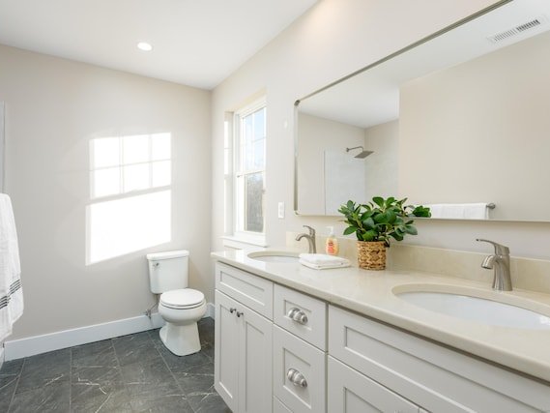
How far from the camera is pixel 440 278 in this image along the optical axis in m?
1.19

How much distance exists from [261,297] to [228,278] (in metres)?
0.36

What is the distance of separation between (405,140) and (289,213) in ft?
3.14

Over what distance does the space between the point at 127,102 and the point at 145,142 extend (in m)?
0.41

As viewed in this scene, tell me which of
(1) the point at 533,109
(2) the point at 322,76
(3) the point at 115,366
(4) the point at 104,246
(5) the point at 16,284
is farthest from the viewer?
(4) the point at 104,246

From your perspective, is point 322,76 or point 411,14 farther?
point 322,76

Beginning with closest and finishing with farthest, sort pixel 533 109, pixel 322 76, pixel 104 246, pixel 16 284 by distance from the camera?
pixel 533 109, pixel 16 284, pixel 322 76, pixel 104 246

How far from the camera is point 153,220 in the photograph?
2.92 m

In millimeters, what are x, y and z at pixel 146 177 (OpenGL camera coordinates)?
(-1269, 286, -2874)

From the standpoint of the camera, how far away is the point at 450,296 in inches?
41.8

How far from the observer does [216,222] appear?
125 inches

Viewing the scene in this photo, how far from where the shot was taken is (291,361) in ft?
3.89

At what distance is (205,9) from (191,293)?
216cm

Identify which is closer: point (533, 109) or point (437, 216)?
point (533, 109)

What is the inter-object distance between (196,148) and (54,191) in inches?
52.8

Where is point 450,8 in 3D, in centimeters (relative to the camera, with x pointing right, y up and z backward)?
(71, 80, -120)

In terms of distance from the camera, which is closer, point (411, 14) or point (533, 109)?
point (533, 109)

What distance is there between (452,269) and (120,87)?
303cm

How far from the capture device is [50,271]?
2.46 metres

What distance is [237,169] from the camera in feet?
9.89

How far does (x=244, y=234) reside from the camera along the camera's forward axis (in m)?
2.89

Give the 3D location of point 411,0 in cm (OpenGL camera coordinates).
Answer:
(62, 93, -134)

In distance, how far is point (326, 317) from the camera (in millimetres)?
1012
